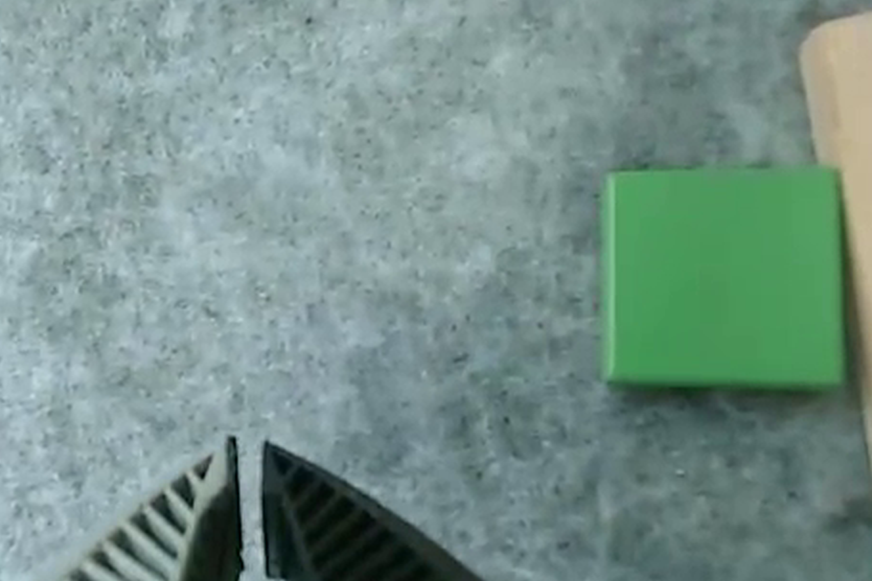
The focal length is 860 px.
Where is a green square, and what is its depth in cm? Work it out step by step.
Location: (719, 277)
Endpoints: (724, 169), (724, 386)
Span in the image = 386 - 169 = 217 px
Physical span ≈ 3.3 cm
Depth = focal length * physical span / span in the image = 860 * 3.3 / 217 = 13.1 cm
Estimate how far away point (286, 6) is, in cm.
15.8
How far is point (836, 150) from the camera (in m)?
0.13
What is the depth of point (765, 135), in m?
0.14
